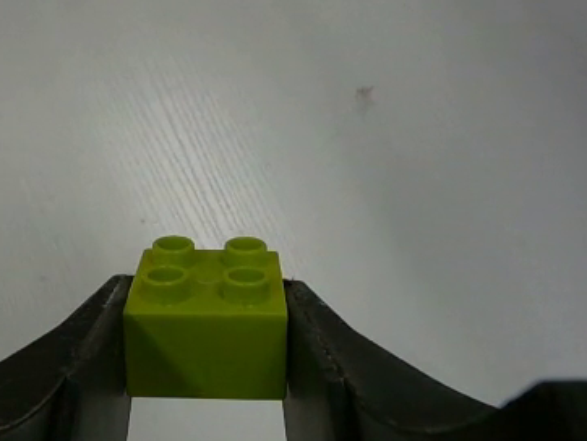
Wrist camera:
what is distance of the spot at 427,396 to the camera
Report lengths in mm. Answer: It's 81 millimeters away.
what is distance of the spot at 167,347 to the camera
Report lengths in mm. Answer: It's 121 millimeters away.
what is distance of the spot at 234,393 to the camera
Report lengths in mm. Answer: It's 125 millimeters away.
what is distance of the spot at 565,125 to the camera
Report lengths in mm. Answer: It's 478 millimeters away.
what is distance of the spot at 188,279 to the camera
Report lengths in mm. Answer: It's 127 millimeters away.
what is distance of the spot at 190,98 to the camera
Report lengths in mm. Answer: It's 417 millimeters away.
